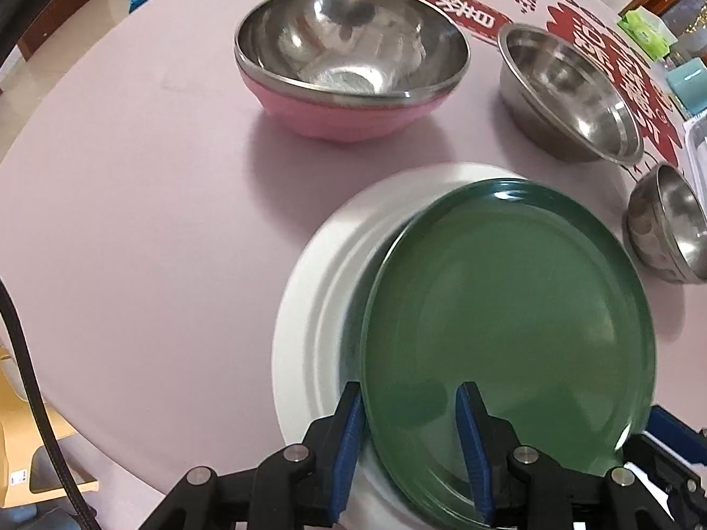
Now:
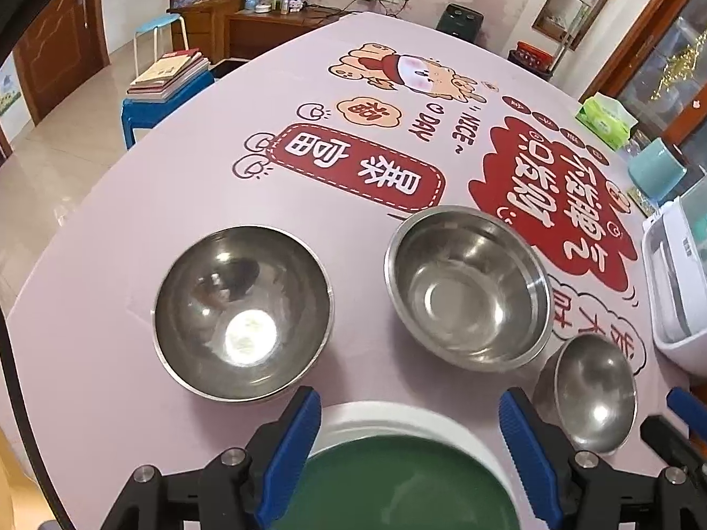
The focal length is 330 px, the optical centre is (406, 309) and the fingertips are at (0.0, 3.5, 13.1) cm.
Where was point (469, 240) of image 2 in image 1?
[555, 66]
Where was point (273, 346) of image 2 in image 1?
[383, 83]
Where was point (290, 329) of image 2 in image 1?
[406, 71]
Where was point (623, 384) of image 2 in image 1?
[701, 224]
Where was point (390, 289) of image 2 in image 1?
[512, 66]
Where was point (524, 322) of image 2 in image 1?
[614, 139]
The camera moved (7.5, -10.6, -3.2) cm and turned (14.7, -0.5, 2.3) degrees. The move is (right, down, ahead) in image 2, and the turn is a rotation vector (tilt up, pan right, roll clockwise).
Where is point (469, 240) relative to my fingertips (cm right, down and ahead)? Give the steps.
In image 1: (555, 66)
Lens distortion: too large to triangulate
Depth ≈ 29.6 cm
Right of the camera ≈ 5.8 cm
Down from the camera ≈ -6.3 cm
Offset = (right, down, depth) - fingertips = (5.8, -6.3, 29.6) - (0.0, 3.5, 13.1) = (5.8, -9.8, 16.5) cm
Between the fingers? no
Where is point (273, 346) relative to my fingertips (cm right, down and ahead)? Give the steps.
In image 1: (383, 83)
Lens distortion: too large to triangulate
Depth ≈ 21.1 cm
Right of the camera ≈ -9.0 cm
Down from the camera ≈ 2.5 cm
Offset = (right, down, depth) - fingertips = (-9.0, 2.5, 21.1) - (0.0, 3.5, 13.1) = (-9.0, -1.0, 8.0) cm
Between the fingers? no
